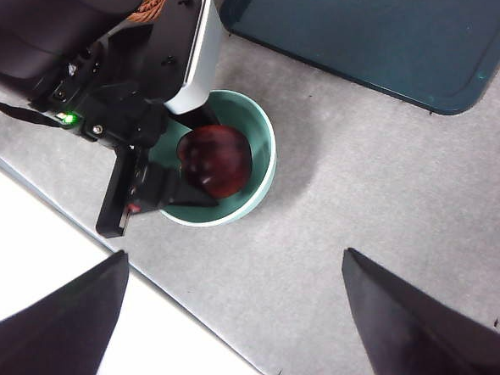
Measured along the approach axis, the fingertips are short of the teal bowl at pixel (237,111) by 23cm.
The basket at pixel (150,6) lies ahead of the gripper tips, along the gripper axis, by 30cm.
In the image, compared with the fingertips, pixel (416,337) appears lower.
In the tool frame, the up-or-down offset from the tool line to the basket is 9cm up.
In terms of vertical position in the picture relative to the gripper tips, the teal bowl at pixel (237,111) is further up.
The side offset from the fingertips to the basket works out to 8cm to the left.
